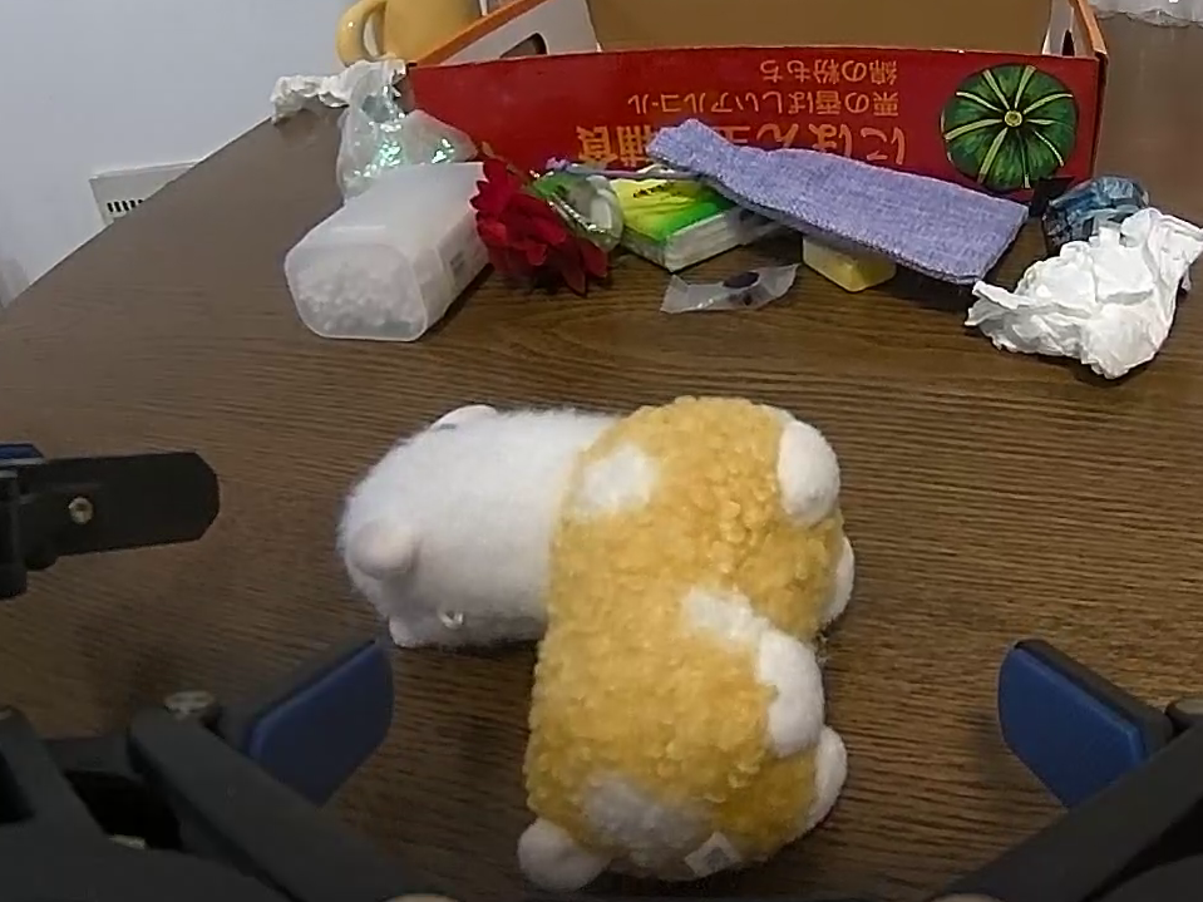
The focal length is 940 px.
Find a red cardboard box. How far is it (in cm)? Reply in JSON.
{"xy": [760, 109], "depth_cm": 39.5}
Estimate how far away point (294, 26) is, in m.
0.966
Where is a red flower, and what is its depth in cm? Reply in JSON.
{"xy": [537, 235], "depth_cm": 33.8}
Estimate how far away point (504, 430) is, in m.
0.210
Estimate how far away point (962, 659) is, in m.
0.207
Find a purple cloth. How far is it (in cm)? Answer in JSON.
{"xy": [846, 203], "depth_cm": 33.9}
